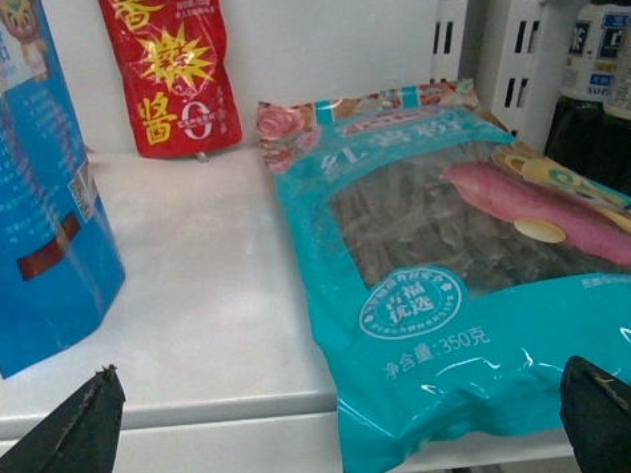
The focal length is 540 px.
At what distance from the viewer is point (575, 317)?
0.643ft

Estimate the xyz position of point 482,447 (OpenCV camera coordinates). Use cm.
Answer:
(6.3, 7.9, 19.8)

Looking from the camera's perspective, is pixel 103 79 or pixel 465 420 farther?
pixel 103 79

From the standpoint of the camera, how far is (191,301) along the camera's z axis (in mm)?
266

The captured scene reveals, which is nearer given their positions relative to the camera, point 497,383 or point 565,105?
point 497,383

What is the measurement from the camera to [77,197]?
0.249m

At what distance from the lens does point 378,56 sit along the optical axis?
49.2 centimetres

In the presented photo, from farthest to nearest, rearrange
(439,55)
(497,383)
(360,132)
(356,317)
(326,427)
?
(439,55)
(360,132)
(356,317)
(326,427)
(497,383)

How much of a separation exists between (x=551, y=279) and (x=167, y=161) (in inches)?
13.55

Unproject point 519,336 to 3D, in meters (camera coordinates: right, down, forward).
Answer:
(0.071, 0.035, 0.189)

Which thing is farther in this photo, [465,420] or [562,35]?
[562,35]

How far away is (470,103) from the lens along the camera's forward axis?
0.499 m

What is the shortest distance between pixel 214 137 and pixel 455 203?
25.9cm

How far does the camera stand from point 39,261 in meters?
0.209

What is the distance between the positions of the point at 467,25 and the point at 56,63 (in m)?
0.396

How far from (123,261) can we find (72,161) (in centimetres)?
7.1

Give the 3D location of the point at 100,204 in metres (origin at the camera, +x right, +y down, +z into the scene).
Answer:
(-0.115, -0.017, 0.284)

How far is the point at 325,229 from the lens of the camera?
292mm

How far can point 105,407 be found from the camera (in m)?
0.087

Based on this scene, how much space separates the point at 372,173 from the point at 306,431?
0.175 m

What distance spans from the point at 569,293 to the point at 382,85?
340 millimetres

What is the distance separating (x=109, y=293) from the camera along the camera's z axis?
262 mm

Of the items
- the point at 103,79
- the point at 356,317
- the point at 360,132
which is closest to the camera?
the point at 356,317
